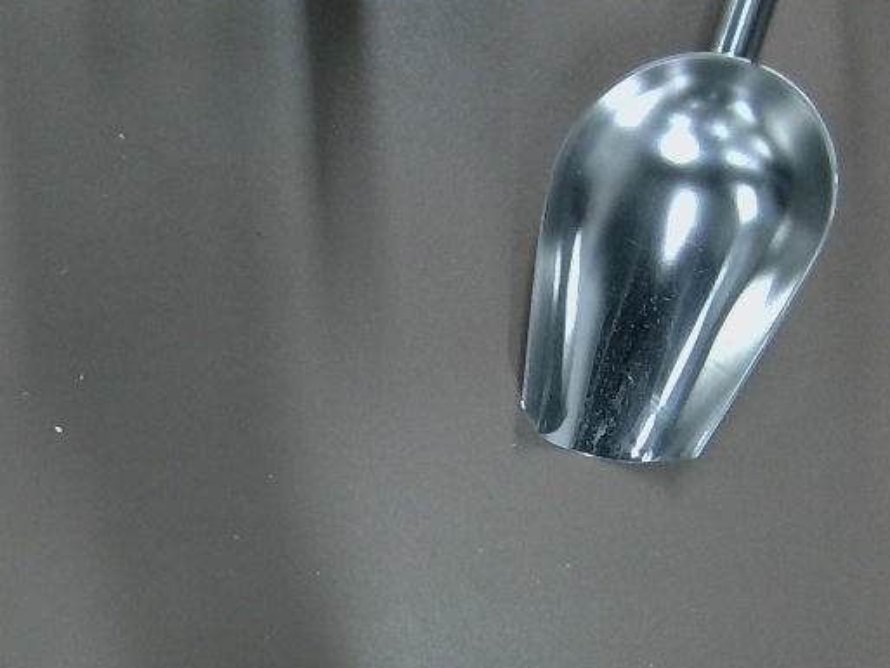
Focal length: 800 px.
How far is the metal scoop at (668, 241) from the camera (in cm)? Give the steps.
Actual size ≈ 14.7 cm
Edges: (559, 446), (762, 66)
Size in the image = √((762 − 559)² + (446 − 66)²) = 431 px
Distance from the camera = focal length × actual size ÷ size in the image = 800 × 14.7 ÷ 431 = 27.3 cm
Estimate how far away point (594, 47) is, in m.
0.309
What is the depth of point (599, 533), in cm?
32.4
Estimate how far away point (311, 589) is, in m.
0.328
